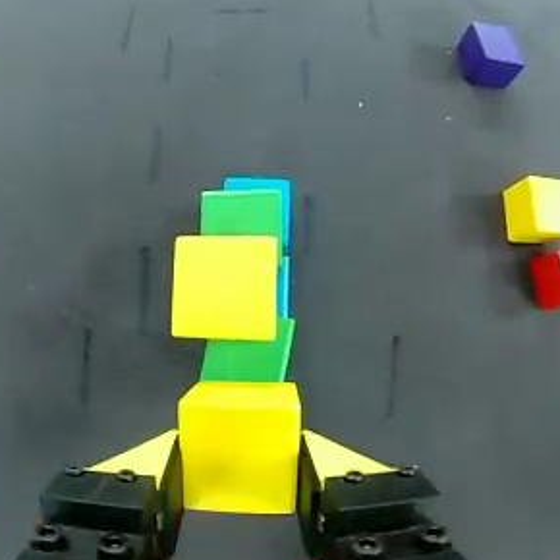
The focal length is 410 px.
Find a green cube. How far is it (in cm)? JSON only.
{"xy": [252, 362], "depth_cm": 14.3}
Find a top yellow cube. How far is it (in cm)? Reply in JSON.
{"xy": [535, 201], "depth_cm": 16.5}
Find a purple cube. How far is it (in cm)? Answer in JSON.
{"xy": [487, 51], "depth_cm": 17.6}
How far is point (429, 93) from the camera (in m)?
0.208
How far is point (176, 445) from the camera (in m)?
0.098
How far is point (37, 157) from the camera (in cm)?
22.7
